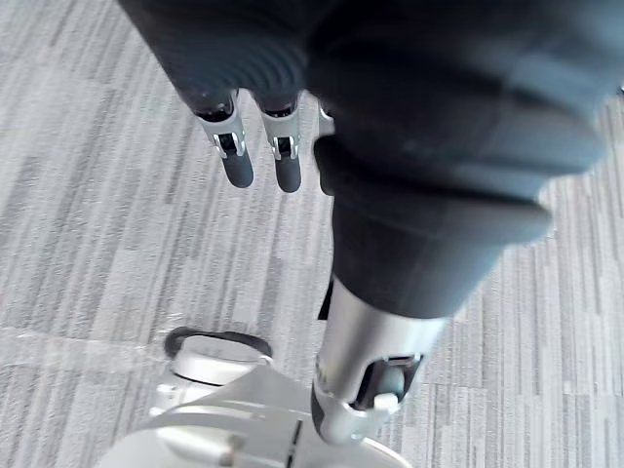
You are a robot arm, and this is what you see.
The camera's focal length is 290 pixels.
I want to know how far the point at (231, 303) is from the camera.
Close to 0.564 m.
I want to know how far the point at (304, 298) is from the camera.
Close to 0.621 m.
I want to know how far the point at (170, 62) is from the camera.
Close to 0.063 m.
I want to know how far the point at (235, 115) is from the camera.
Close to 0.115 m.
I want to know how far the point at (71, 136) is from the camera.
Close to 0.581 m.
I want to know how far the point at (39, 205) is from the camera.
Close to 0.542 m.
